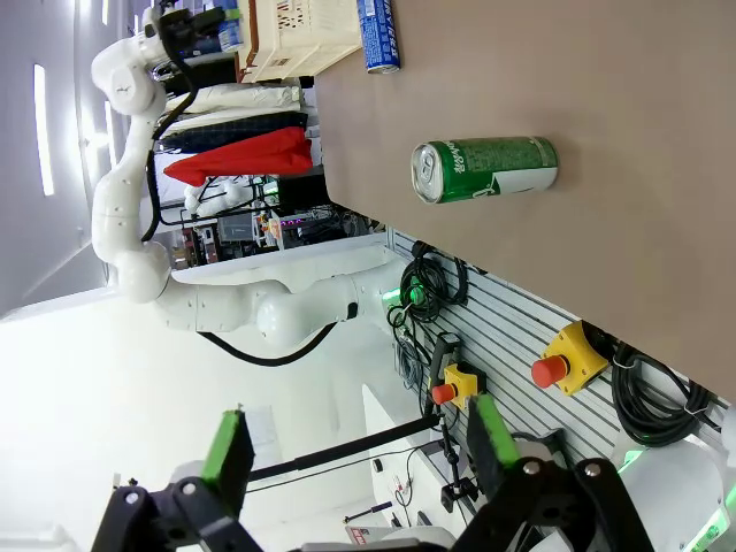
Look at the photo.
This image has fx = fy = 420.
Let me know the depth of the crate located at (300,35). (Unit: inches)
24.2 inches or so.
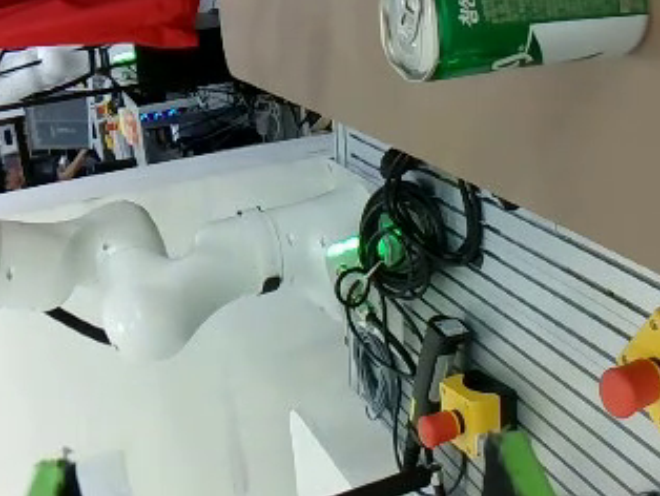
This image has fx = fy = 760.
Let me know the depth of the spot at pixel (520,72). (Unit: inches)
18.5 inches or so.
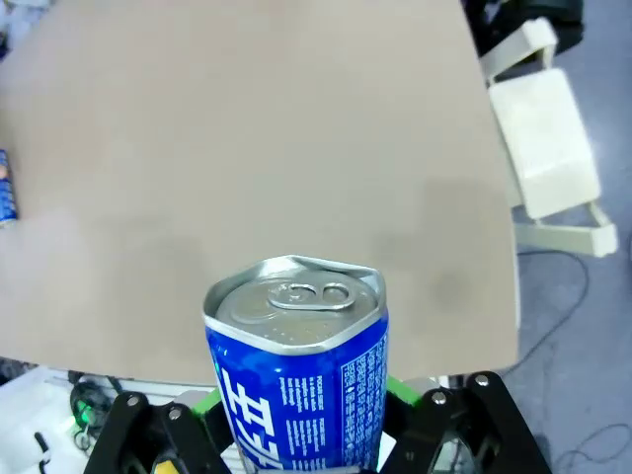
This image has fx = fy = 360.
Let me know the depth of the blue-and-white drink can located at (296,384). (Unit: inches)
3.3 inches or so.
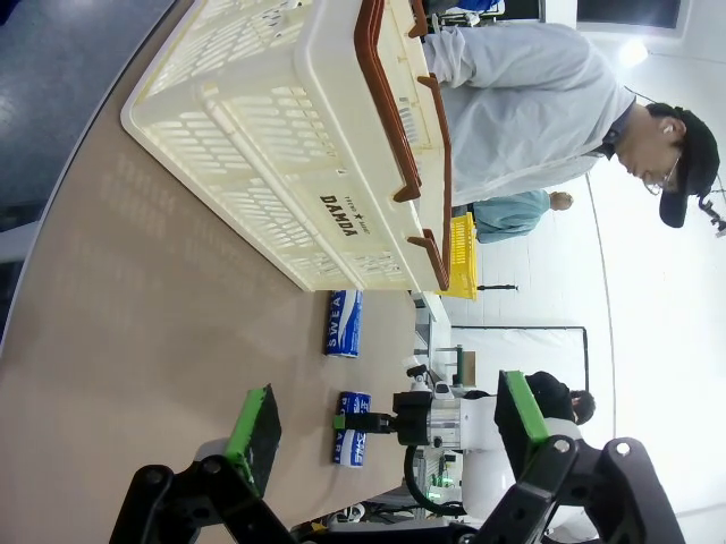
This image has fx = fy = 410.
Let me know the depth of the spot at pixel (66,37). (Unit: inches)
34.2 inches or so.
